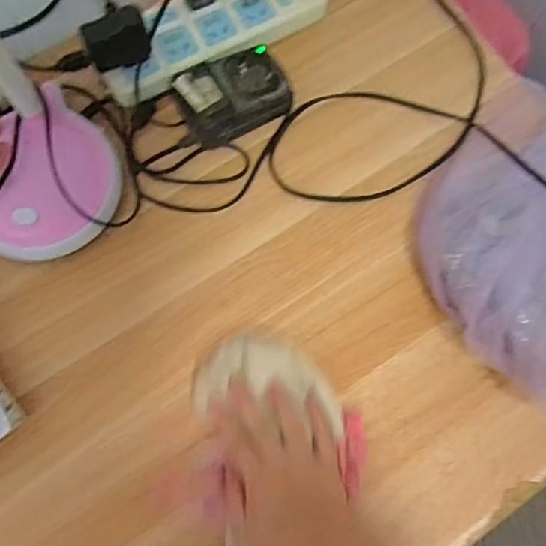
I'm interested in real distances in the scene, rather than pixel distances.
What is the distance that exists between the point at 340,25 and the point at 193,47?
0.491 feet

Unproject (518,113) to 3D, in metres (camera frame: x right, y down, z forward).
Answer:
(0.245, -0.159, 0.537)

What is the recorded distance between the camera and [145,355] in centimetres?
47.6

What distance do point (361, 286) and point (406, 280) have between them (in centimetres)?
4.1

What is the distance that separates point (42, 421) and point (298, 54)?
414mm

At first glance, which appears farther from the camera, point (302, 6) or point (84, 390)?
point (302, 6)

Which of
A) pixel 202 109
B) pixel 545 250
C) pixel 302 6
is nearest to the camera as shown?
pixel 545 250

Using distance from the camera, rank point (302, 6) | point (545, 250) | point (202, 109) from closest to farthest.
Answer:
1. point (545, 250)
2. point (202, 109)
3. point (302, 6)

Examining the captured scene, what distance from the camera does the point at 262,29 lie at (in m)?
0.528

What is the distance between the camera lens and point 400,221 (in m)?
0.508

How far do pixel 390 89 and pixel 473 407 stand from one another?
0.317 meters

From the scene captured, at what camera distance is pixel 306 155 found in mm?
522

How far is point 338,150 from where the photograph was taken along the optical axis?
0.525 m

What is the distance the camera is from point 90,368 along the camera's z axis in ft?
1.544

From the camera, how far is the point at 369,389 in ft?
1.529

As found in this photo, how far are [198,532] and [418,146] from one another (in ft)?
1.333

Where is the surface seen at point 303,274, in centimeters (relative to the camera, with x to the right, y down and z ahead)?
(2.8, 0.2, 49.6)

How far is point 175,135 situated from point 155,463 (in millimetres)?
303

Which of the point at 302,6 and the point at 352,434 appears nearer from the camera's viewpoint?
the point at 352,434

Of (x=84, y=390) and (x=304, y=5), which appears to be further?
(x=304, y=5)

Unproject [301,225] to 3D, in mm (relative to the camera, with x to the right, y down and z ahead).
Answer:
(27, -45, 508)

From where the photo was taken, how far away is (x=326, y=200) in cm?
51.5

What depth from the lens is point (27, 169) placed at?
1.520 ft
